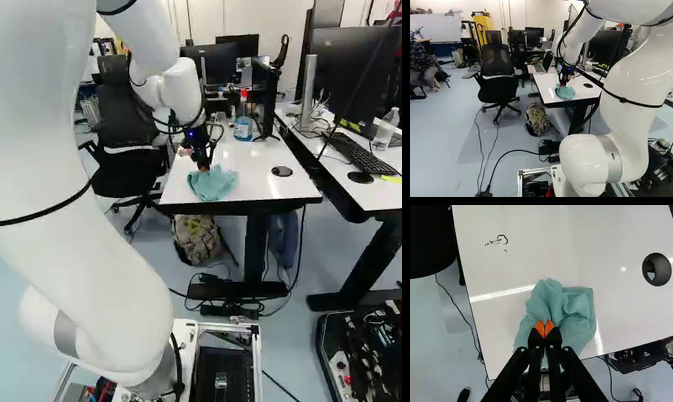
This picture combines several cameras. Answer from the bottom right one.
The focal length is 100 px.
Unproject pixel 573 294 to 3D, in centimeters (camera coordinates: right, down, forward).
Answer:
(6.0, -2.6, 20.8)

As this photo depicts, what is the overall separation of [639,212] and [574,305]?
12.93 inches

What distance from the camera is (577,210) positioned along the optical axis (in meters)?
0.250

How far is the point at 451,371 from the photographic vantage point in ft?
3.410

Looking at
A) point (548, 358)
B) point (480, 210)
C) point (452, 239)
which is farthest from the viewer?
point (452, 239)

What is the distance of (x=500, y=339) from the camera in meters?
0.249

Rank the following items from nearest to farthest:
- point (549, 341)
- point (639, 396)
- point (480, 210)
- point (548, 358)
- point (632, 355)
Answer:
point (548, 358)
point (549, 341)
point (480, 210)
point (632, 355)
point (639, 396)

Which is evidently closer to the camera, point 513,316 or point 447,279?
point 513,316

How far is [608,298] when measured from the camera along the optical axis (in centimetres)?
25.4

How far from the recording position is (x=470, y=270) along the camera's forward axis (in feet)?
0.815

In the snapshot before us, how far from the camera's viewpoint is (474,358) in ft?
3.402

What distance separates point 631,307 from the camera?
0.834 feet

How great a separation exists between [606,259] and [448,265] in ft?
2.728

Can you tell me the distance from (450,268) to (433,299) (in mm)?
387

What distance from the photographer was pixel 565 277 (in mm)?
252

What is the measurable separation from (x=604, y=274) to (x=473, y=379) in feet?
4.928

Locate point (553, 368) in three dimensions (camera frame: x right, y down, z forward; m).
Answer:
(0.008, 0.063, 0.100)

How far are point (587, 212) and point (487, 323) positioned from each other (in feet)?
1.264

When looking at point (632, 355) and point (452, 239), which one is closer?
point (452, 239)

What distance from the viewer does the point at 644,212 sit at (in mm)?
251

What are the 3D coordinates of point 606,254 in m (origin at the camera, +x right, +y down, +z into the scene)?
(0.159, -0.137, 0.252)

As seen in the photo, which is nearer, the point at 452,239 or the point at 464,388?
the point at 452,239

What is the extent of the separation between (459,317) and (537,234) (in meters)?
1.220
